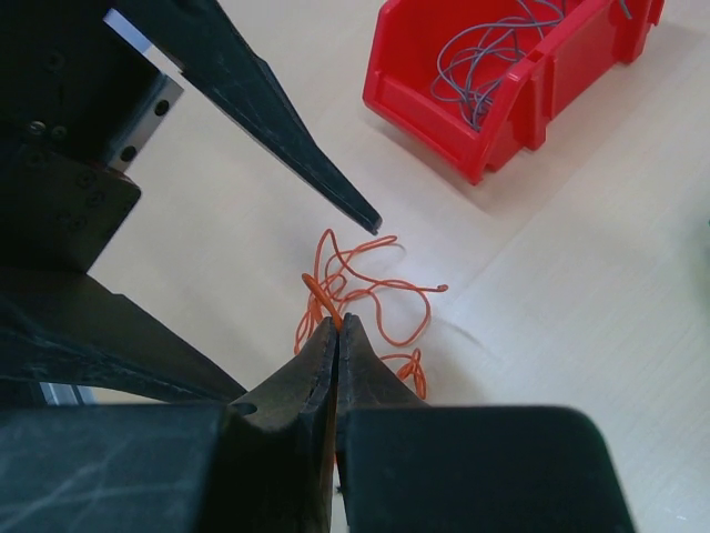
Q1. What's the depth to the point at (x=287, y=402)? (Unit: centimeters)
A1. 7.7 centimeters

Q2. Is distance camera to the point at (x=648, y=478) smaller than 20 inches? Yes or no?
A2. Yes

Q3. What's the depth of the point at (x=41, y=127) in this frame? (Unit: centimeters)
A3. 12.5 centimeters

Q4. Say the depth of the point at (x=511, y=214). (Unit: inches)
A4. 11.2 inches

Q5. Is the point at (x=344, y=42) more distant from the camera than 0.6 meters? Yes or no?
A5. No

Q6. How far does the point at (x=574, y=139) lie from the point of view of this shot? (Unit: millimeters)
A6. 289 millimeters

